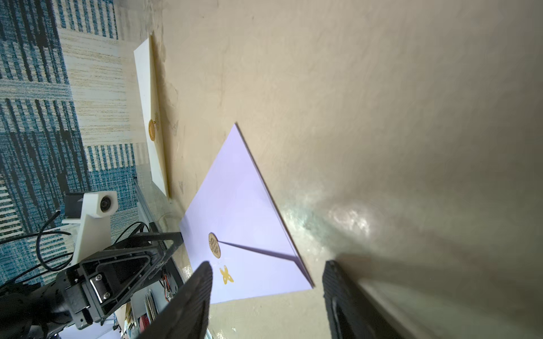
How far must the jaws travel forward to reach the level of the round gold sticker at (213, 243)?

0.086 meters.

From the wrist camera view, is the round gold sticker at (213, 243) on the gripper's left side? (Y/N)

Y.

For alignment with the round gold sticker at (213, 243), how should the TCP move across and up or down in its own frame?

Left 0.059 meters / down 0.070 meters.

